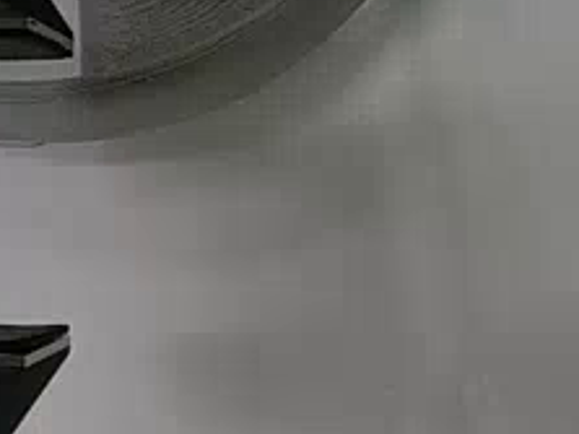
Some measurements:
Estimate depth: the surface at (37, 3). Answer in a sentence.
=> Along the camera's viewing axis, the surface at (37, 3) is 0.134m out.
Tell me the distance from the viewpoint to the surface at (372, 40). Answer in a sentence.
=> Looking through the camera, the surface at (372, 40) is about 0.227m away.
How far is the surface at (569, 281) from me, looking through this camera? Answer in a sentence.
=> The range from the camera to the surface at (569, 281) is 0.209m.
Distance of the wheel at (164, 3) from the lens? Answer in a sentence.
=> The picture puts the wheel at (164, 3) at a depth of 0.213m.
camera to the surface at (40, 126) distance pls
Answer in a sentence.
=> The surface at (40, 126) appears at a camera distance of 0.195m.
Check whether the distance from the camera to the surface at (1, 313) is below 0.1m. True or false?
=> False.
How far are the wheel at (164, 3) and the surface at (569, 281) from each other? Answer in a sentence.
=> The 3D distance between the wheel at (164, 3) and the surface at (569, 281) comes to 0.187m.
